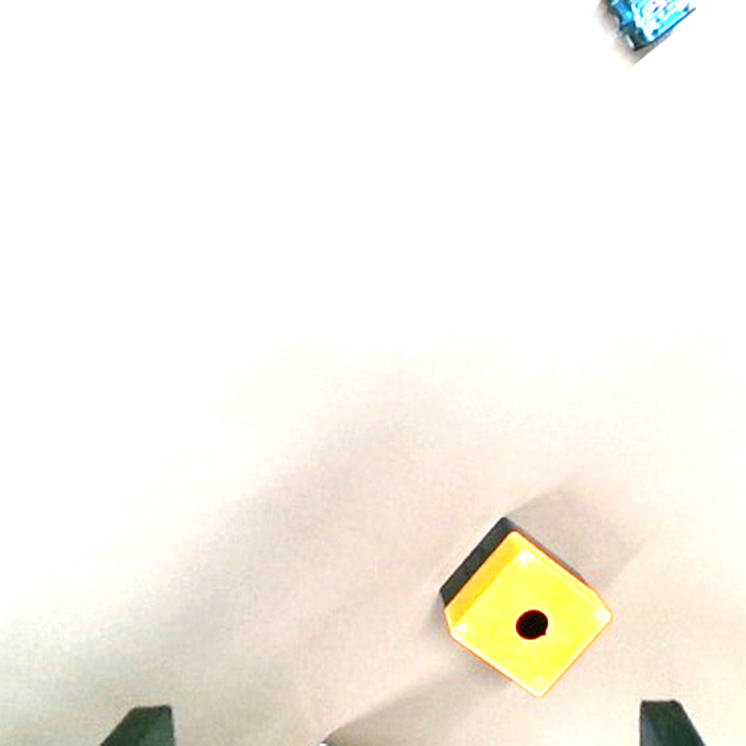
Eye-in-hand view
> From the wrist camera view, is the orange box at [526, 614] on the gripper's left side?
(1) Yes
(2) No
2
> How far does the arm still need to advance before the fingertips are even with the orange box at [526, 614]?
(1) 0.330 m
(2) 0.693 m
1
